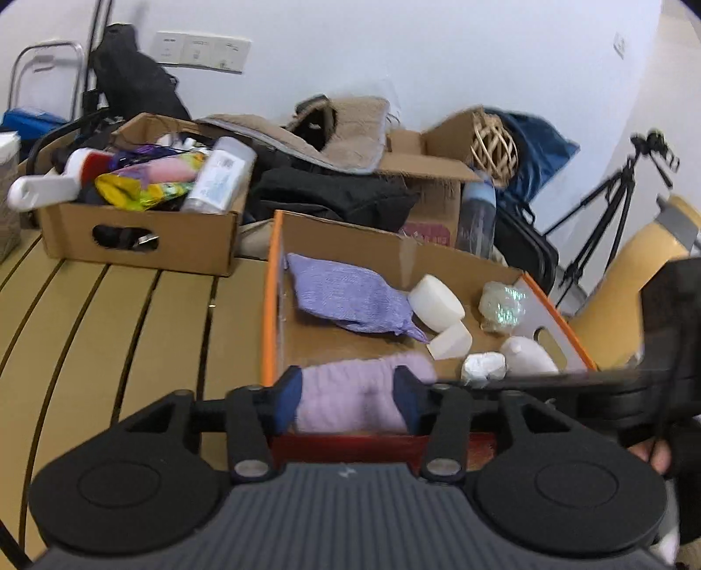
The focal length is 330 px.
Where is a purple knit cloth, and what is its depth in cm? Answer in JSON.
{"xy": [345, 298], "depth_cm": 28.5}
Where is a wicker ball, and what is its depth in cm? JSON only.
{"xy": [492, 146], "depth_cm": 71.0}
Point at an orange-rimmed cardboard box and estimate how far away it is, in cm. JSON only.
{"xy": [269, 307], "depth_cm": 18.9}
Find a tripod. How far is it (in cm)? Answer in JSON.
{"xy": [614, 197], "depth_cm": 75.2}
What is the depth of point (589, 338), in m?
0.419
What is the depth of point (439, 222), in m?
0.542
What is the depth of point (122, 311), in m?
0.227
